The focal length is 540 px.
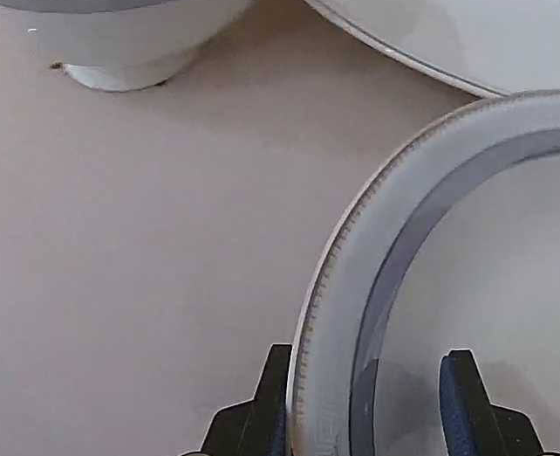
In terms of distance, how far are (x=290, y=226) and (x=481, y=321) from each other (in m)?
0.079

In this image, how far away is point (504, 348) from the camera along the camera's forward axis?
0.123 m

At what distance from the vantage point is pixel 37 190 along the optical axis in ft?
0.605

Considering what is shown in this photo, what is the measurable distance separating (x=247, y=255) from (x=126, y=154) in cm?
6.1

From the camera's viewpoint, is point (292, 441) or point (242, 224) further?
point (242, 224)

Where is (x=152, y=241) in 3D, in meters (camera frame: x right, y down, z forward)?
(-0.042, 0.004, 0.179)

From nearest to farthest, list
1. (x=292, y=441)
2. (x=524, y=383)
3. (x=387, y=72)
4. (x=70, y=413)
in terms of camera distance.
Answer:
1. (x=292, y=441)
2. (x=524, y=383)
3. (x=70, y=413)
4. (x=387, y=72)

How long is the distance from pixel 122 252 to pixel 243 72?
0.092 metres

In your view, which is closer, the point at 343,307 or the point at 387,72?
the point at 343,307

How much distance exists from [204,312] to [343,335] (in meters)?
0.073

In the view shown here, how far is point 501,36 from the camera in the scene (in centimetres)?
24.2

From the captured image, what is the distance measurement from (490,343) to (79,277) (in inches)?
4.92

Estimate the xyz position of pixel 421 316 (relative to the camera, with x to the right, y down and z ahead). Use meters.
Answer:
(0.031, 0.020, 0.118)

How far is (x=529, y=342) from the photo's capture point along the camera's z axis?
0.125m

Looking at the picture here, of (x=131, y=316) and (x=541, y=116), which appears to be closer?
(x=541, y=116)

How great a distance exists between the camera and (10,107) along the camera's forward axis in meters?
0.203

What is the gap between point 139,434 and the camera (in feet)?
0.481

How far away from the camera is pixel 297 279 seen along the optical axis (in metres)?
0.176

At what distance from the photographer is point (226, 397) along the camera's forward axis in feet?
0.506

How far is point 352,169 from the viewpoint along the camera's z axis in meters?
0.199

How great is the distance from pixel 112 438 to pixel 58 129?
0.383ft

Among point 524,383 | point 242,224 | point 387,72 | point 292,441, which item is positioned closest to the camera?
point 292,441

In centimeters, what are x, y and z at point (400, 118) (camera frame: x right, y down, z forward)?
(4.8, -4.4, 21.5)
